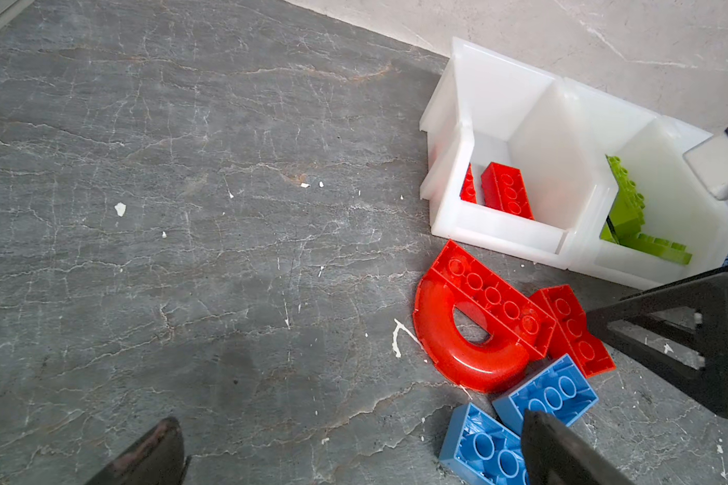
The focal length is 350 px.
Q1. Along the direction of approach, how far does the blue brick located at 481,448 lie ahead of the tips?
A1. approx. 68 millimeters

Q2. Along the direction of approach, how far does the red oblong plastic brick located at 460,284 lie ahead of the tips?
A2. approx. 156 millimeters

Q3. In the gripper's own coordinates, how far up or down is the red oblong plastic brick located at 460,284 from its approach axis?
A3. 53 millimeters down

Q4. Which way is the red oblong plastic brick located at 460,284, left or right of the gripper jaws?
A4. right

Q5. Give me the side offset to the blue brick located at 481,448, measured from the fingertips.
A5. 72 millimeters right

